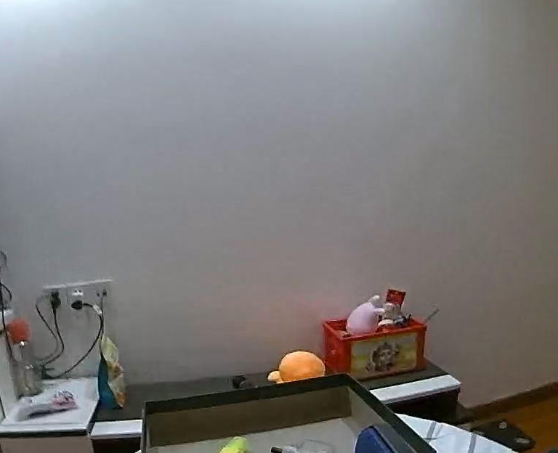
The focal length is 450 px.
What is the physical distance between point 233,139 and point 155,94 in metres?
0.309

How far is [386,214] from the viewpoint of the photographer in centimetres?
164.7

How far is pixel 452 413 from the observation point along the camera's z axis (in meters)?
1.311

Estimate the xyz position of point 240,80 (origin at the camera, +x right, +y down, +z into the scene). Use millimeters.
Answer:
(-113, -515, 1518)

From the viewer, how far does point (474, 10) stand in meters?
1.751

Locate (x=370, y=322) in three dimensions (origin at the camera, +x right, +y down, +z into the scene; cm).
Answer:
(31.2, 30.7, 145.4)

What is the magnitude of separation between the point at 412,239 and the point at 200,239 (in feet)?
2.631

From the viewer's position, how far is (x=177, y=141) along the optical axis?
1.472 m

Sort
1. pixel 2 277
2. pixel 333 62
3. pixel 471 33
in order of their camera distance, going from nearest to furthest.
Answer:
pixel 2 277, pixel 333 62, pixel 471 33

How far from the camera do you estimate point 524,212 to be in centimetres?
181.3

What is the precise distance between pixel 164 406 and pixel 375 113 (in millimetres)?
1394

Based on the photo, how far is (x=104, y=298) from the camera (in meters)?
1.424

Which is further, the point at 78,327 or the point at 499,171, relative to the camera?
the point at 499,171

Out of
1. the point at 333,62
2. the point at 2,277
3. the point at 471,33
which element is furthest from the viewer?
the point at 471,33

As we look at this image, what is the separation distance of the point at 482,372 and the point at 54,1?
7.486 ft

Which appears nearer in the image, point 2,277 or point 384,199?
point 2,277

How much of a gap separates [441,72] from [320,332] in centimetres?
115.8

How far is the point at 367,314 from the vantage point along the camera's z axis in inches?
57.36

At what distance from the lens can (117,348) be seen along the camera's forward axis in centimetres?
143.5

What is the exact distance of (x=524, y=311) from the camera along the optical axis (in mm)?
1828

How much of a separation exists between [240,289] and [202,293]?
0.134 meters

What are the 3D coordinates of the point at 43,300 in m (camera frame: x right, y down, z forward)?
(-0.800, 0.244, 1.366)

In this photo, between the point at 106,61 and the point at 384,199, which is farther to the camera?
the point at 384,199
